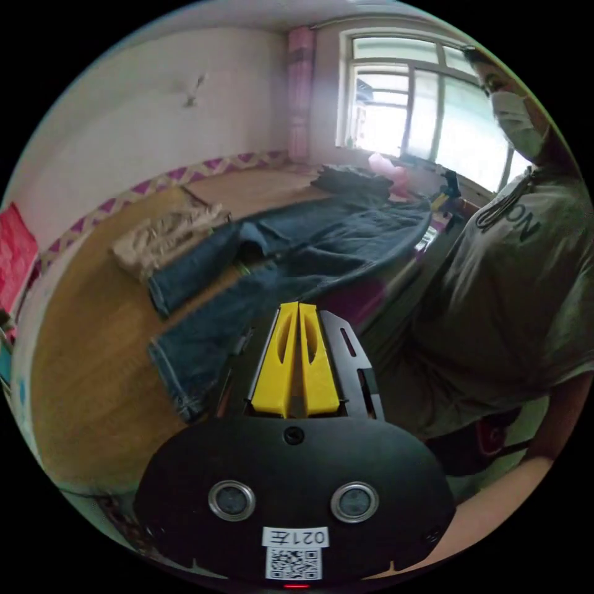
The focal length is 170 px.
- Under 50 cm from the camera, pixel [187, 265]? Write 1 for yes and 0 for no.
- 1
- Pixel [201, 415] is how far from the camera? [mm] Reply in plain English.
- Pixel [201, 415] sits 182 mm from the camera.
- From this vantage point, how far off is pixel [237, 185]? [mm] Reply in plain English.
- The camera sees pixel [237, 185] at a depth of 1012 mm.
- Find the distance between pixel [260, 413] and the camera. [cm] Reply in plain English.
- Pixel [260, 413] is at a depth of 6.0 cm.
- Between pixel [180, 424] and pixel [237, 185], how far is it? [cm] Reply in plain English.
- Pixel [237, 185] and pixel [180, 424] are 132.2 cm apart.
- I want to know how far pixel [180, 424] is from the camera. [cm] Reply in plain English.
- Relative to the camera, pixel [180, 424] sits at a depth of 17.0 cm.
